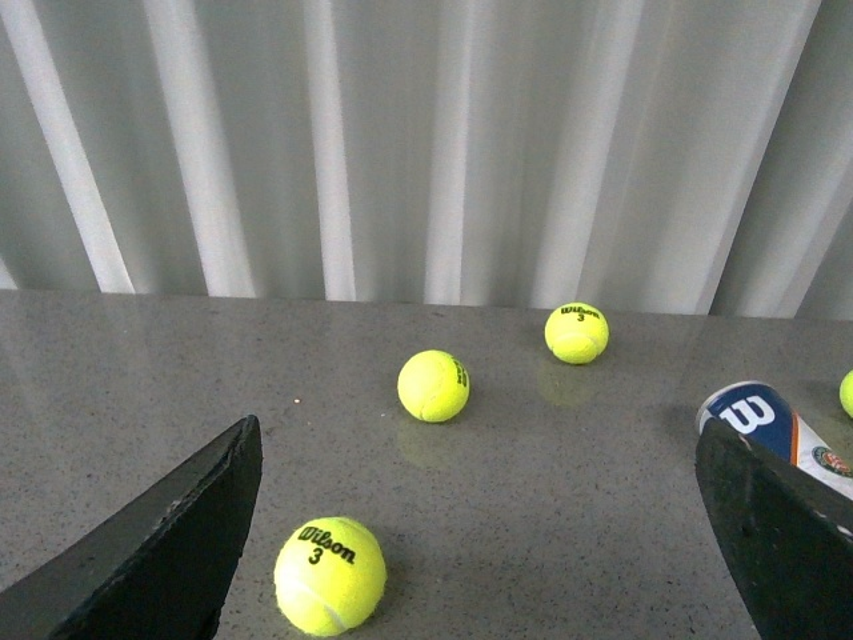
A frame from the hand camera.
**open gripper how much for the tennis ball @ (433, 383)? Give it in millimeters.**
66 mm

